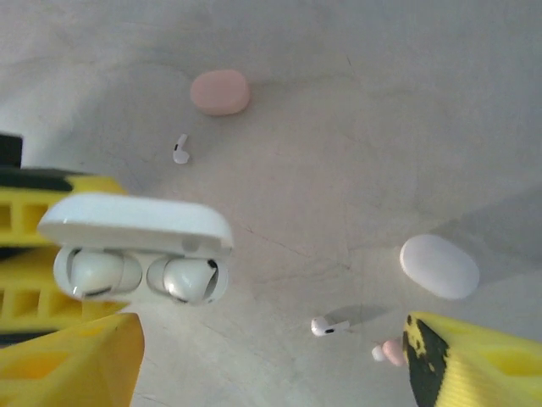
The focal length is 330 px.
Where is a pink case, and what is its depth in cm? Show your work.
Pixel: (220, 91)
Endpoints: (190, 92), (250, 92)
Size in pixels = 250 − 190 = 60 px
Physical size ≈ 6.1 cm
Distance = focal length × physical size ÷ size in pixels = 330 × 6.1 ÷ 60 = 33.5 cm
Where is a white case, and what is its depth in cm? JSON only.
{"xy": [439, 266], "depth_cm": 25.9}
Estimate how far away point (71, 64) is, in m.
0.405
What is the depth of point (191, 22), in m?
0.377
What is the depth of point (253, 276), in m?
0.315
